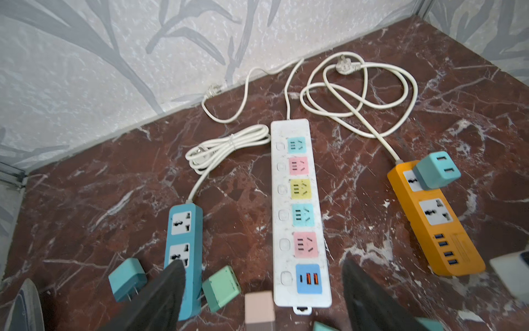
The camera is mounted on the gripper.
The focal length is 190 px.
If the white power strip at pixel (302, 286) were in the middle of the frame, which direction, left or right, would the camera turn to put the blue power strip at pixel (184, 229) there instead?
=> left
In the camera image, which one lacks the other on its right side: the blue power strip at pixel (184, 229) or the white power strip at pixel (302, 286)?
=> the white power strip
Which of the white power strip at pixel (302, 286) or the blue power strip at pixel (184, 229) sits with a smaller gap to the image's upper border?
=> the blue power strip
